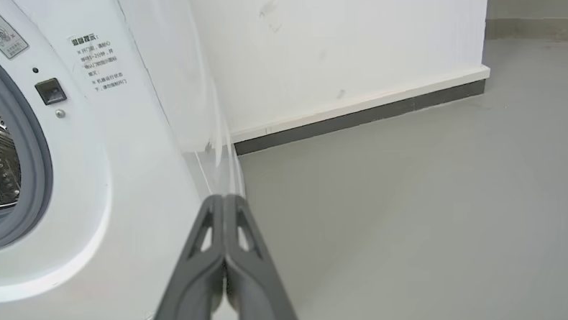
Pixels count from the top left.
- viewer distance to the point at (154, 206) (centimetres): 37.4
- depth of the point at (186, 143) (centimetres): 37.5
- the point at (346, 86) depth estimate (centimetres): 99.5
- lens-to-point at (342, 154) distance (centimetres): 96.2
- far object the point at (10, 313) vs the point at (426, 39): point at (426, 39)
- the point at (323, 238) depth from viewpoint (centimetres): 74.1
- distance from the point at (342, 154) to the point at (10, 313) (centimetres): 78.9
